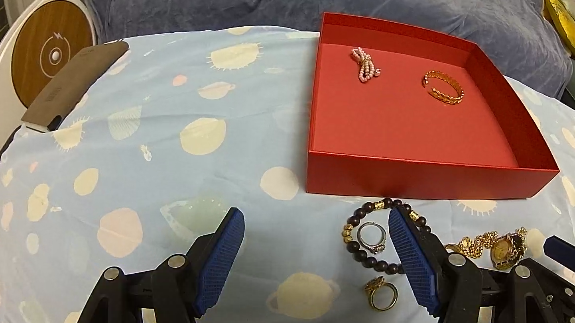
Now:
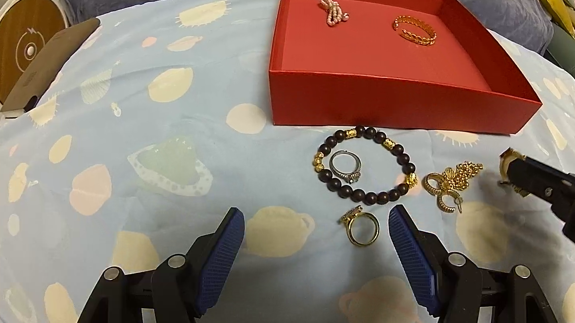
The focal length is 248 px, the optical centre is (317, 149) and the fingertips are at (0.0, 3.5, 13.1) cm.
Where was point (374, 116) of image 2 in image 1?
[401, 187]
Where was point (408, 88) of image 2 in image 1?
[435, 167]
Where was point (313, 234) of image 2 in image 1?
[338, 299]
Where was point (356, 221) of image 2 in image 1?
[378, 290]
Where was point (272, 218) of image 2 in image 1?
[301, 284]
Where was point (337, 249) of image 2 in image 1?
[357, 313]
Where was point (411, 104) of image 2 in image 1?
[437, 179]
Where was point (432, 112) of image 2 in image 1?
[456, 184]
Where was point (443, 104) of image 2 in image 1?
[467, 180]
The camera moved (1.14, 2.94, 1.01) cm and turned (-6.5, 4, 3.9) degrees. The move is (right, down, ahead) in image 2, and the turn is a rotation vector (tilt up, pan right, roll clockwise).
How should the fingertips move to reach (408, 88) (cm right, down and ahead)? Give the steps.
Same point in image 1: (435, 167)
Lens distortion: too large to triangulate
Depth ≈ 14.9 cm
Right of the camera ≈ 5.8 cm
Down from the camera ≈ -3.9 cm
Offset = (right, down, depth) - fingertips = (5.8, -3.9, 14.9) - (0.0, 3.5, 13.1) = (5.8, -7.4, 1.8) cm
Between the fingers? no
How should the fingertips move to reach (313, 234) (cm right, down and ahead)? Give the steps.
Same point in image 1: (338, 299)
Lens distortion: too large to triangulate
Depth ≈ 13.5 cm
Right of the camera ≈ -0.2 cm
Down from the camera ≈ 4.9 cm
Offset = (right, down, depth) - fingertips = (-0.2, 4.9, 13.5) - (0.0, 3.5, 13.1) = (-0.2, 1.4, 0.4) cm
Between the fingers? maybe
